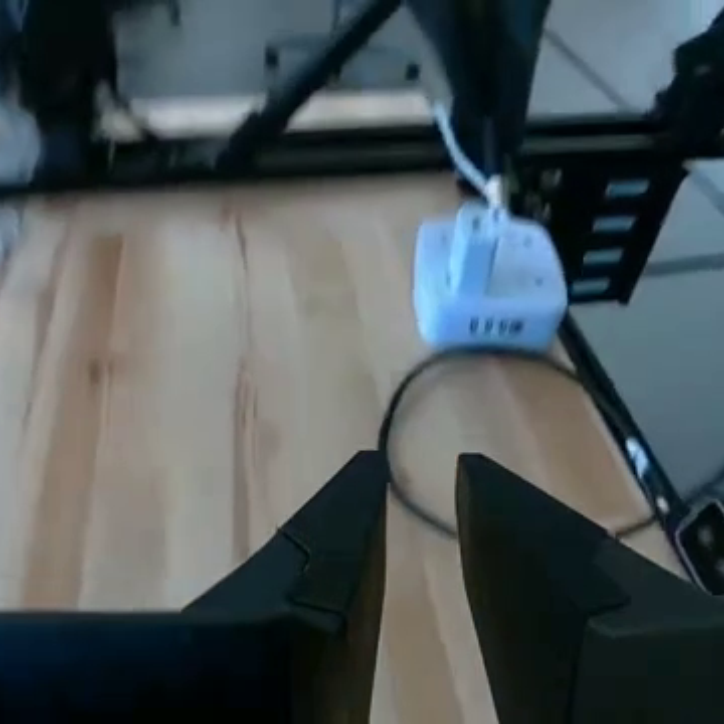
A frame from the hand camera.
How far are the gripper fingertips from the charger block at pixel [489, 284]? Report lengths in cm. Roughly is fine. Format: JSON
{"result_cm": 35}
